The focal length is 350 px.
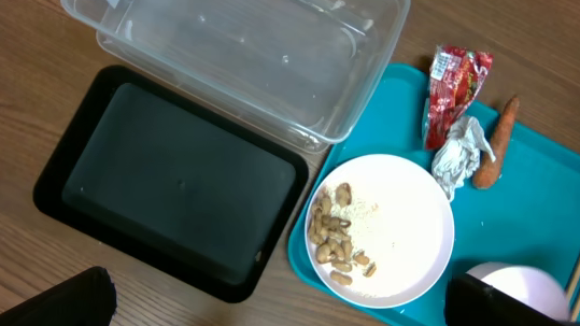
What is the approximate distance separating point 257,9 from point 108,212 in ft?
1.036

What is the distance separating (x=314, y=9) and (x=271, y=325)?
0.405 meters

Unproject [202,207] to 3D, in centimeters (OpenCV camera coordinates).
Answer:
(-10.7, 5.4, 42.7)

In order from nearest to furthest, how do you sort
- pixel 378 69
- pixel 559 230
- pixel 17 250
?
pixel 378 69
pixel 17 250
pixel 559 230

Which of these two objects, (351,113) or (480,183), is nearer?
(351,113)

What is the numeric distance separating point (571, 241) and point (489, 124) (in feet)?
0.640

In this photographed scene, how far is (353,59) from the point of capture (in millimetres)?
456

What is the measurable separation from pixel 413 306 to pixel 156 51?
459mm

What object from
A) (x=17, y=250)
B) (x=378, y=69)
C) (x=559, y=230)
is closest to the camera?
(x=378, y=69)

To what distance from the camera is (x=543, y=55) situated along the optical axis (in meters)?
0.490

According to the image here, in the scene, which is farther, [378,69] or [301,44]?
[301,44]

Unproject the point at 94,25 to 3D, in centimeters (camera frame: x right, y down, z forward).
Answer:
(-19.3, -13.6, 33.6)

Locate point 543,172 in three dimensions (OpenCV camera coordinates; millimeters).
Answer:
(343, 13, 477)

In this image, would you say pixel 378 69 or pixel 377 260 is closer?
pixel 378 69

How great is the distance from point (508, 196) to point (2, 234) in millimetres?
637

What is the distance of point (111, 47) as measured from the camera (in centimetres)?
42.2

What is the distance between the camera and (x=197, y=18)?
17.33 inches

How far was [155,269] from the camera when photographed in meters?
0.418

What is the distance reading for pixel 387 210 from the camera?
44.5 centimetres

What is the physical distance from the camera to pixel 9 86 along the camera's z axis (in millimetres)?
415

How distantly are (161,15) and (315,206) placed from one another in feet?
1.008

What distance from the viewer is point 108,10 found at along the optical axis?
0.394 m

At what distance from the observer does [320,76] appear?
1.478 ft
